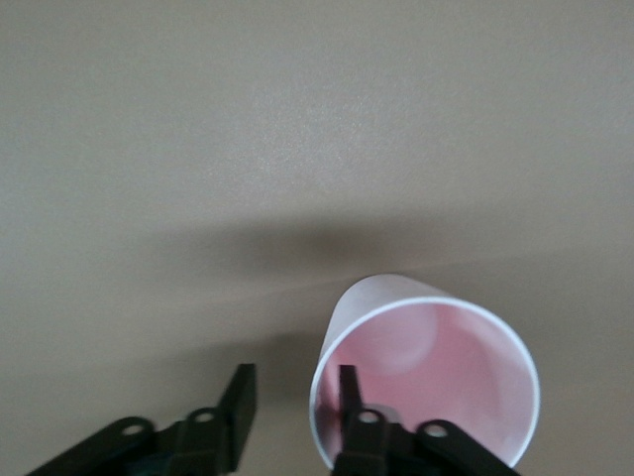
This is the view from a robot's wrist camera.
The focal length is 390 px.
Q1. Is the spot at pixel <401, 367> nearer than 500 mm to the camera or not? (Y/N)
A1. Y.

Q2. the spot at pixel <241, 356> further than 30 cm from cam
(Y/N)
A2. N.

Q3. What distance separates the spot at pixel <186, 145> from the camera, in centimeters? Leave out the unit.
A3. 19.4

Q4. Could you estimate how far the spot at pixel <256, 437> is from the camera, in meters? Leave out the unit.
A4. 0.215

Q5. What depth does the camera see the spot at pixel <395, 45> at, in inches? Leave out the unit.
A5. 7.5

